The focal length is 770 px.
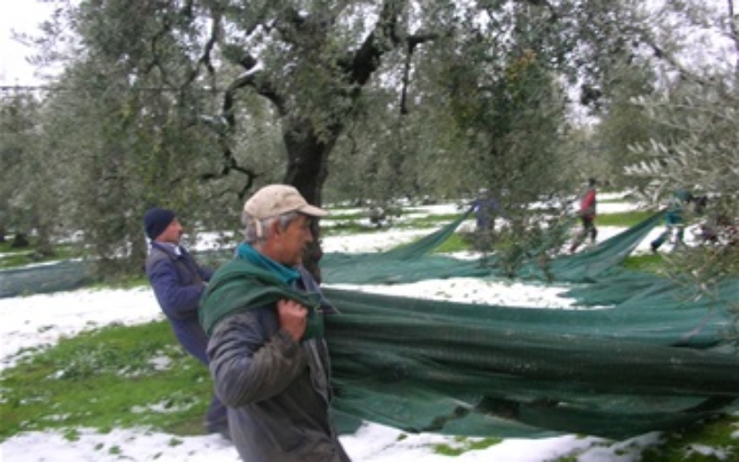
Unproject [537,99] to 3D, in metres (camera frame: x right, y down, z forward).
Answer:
(1.30, -1.02, 5.96)

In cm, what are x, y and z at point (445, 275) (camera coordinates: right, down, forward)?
(138, 81, 1390)

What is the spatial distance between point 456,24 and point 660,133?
2.93m

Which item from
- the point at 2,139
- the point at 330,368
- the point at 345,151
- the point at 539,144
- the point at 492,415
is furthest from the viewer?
the point at 2,139

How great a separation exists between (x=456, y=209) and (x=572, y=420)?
2681 mm

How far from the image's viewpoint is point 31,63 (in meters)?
7.96

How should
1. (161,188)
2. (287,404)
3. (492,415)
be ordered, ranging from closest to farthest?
(287,404) < (492,415) < (161,188)

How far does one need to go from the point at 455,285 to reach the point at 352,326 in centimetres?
963

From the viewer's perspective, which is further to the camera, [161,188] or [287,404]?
[161,188]

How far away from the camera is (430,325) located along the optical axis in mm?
3844

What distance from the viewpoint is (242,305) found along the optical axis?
2.67 m

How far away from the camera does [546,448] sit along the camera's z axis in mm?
4801

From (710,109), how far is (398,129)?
5.73m

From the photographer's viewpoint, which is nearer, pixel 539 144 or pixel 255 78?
pixel 539 144

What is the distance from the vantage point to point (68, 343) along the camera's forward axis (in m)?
11.0

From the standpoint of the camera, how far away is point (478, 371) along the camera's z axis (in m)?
3.83

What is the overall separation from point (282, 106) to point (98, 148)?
2372mm

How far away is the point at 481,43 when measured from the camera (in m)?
6.21

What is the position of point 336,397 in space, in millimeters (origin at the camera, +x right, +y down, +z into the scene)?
(-170, 867, 3980)

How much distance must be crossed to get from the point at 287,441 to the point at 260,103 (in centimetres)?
692

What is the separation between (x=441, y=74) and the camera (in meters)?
6.77

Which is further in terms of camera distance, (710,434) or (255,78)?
(255,78)

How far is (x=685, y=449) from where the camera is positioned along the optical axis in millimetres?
4363
